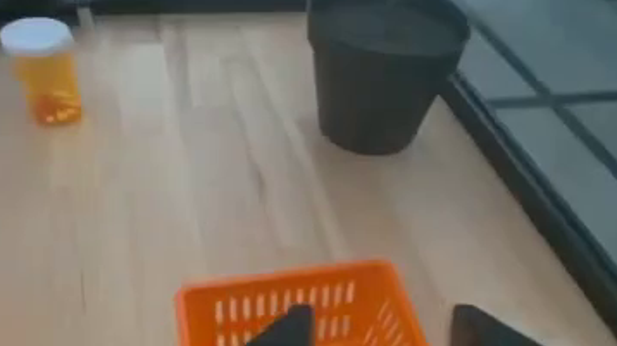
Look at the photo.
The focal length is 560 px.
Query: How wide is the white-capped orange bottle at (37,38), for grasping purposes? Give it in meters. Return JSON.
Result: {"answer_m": 0.04}
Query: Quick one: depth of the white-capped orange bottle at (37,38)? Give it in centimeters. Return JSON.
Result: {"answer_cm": 39}
